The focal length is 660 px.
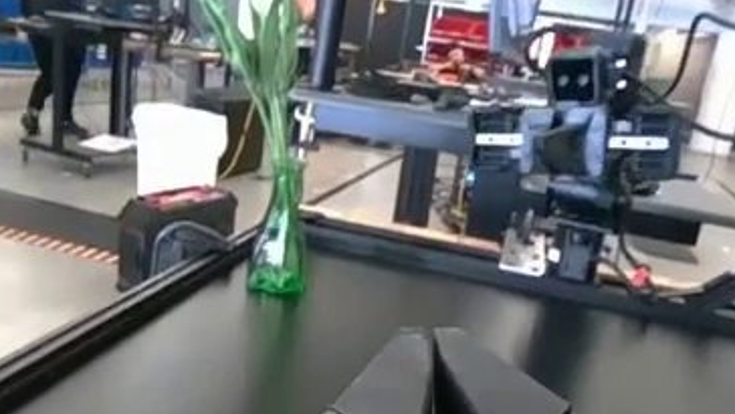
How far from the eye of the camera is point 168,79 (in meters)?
4.96

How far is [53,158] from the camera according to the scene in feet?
14.07

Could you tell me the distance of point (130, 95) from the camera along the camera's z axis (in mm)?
4575

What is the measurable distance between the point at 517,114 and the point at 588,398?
264mm

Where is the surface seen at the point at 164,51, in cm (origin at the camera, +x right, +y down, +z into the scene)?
(-142.1, -108.4, 464.5)

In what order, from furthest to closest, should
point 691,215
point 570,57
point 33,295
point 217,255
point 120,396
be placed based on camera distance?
1. point 33,295
2. point 691,215
3. point 217,255
4. point 570,57
5. point 120,396

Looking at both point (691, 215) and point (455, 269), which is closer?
point (455, 269)

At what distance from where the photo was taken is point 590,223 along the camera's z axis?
72.8cm

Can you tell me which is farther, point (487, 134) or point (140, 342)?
point (487, 134)

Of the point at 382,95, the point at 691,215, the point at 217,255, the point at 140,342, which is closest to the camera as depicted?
the point at 140,342

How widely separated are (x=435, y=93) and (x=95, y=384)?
0.97 m

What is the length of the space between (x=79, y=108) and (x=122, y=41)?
0.85m

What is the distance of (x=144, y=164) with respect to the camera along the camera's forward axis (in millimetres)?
3090

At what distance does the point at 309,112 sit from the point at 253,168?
11.826ft

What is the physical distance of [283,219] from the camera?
2.101ft

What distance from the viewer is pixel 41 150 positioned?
4334 mm

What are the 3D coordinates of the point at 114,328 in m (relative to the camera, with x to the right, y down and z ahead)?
(-0.201, 0.096, 0.515)

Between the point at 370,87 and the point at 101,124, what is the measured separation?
12.950 ft

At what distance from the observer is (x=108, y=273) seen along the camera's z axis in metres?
2.71

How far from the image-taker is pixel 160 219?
2380 mm

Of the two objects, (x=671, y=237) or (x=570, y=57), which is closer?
(x=570, y=57)

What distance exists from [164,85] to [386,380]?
513.8 cm

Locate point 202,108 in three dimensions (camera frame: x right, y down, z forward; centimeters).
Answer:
(-103.7, -61.9, 416.8)
